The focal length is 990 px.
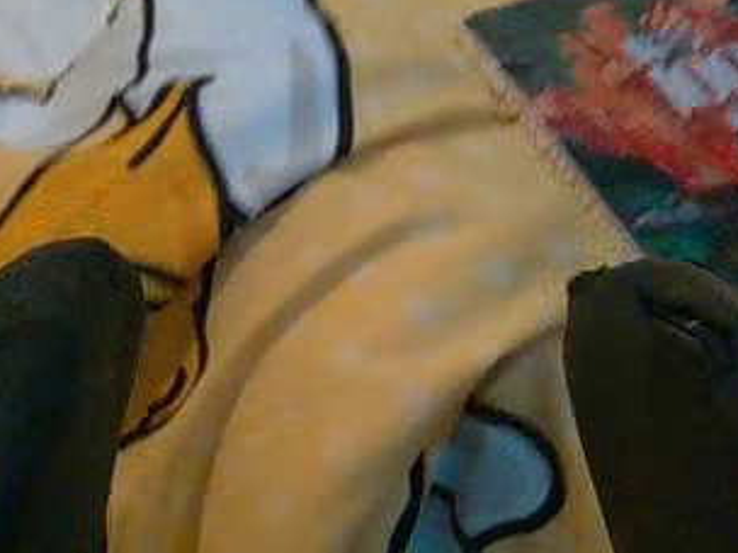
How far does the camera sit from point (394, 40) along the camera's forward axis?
0.395m

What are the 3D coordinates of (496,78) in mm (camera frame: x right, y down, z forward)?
(49, -77, 389)

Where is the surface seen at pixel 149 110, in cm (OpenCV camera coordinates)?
(-8.6, -6.4, 37.8)

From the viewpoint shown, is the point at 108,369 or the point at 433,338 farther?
the point at 433,338

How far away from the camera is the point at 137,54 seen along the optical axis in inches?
15.93

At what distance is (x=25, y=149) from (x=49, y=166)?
0.118ft

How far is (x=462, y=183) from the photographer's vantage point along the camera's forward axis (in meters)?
0.354

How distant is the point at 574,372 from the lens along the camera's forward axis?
11.0 centimetres

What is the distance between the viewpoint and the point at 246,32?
39.3cm

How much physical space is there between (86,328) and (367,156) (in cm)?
28.4

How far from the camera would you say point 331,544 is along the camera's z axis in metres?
0.308

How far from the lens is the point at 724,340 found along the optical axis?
3.27 inches

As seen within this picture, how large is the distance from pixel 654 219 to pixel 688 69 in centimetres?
7.9

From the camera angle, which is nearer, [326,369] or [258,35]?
[326,369]

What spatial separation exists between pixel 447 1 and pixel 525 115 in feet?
0.241

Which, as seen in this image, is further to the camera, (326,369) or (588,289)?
(326,369)

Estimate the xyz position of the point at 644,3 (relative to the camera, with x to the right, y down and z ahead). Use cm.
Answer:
(11.3, -11.3, 41.6)

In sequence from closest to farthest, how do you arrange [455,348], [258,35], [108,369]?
[108,369], [455,348], [258,35]

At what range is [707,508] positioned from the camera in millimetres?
78

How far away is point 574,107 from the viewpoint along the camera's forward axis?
0.382m

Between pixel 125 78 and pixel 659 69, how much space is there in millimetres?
214

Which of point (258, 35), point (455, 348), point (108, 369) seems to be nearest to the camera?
point (108, 369)
